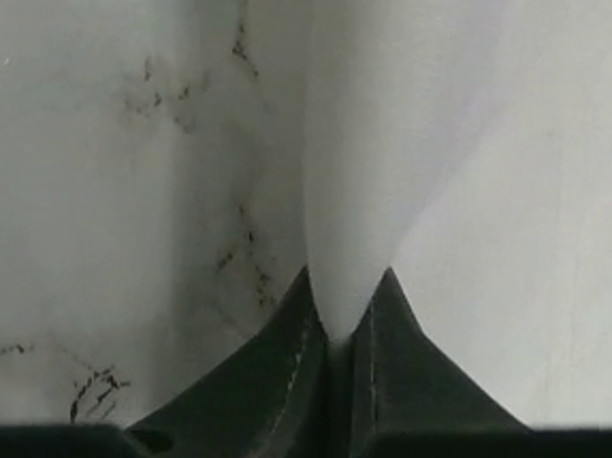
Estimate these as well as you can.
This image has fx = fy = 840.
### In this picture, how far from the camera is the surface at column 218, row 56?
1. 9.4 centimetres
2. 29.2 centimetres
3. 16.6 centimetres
3

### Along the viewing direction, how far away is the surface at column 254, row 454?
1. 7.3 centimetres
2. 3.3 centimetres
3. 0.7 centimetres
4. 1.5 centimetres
1

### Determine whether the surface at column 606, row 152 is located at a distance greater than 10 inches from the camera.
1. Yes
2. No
2

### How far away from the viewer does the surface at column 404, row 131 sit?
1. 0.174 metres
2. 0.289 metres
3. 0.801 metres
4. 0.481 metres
1

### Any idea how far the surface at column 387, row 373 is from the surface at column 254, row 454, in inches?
1.0 inches.

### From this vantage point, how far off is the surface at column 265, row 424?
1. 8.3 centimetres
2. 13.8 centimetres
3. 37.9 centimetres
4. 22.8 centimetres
1

